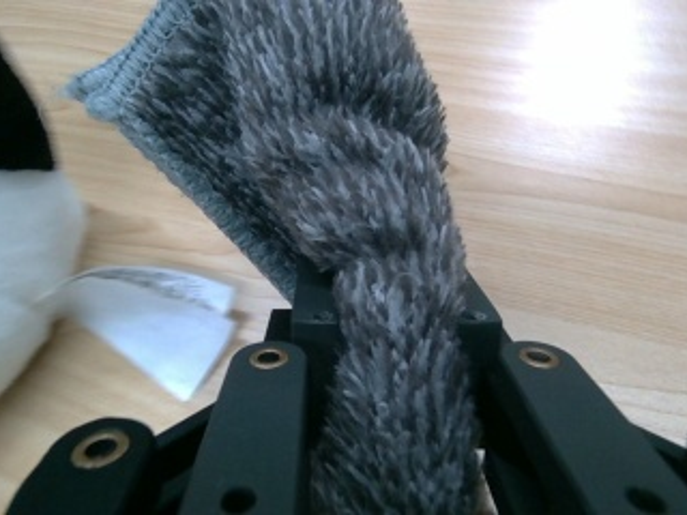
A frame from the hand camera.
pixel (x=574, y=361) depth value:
7 centimeters
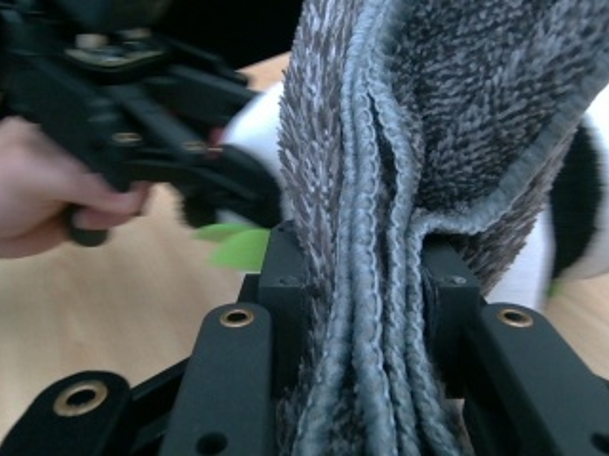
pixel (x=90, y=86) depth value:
15 centimeters
